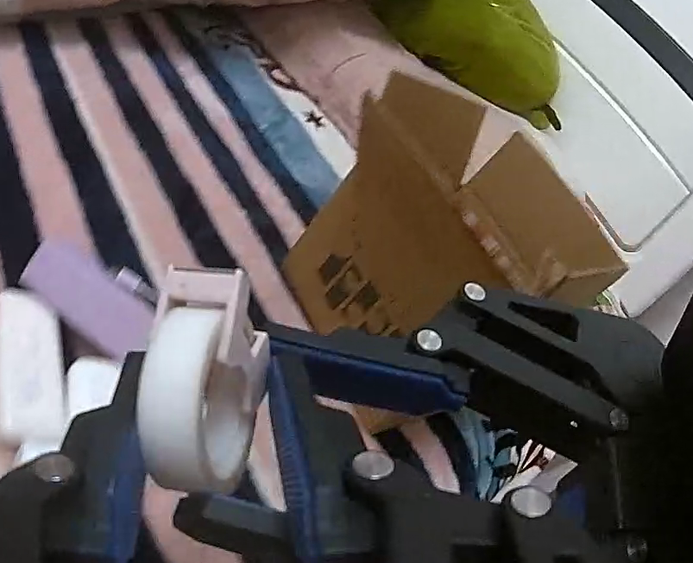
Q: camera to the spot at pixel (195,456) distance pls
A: 89 mm.
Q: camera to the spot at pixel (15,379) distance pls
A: 214 mm.
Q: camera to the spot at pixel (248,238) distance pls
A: 411 mm.
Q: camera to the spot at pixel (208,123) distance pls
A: 483 mm.
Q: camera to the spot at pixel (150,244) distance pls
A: 342 mm.
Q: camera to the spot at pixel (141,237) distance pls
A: 339 mm.
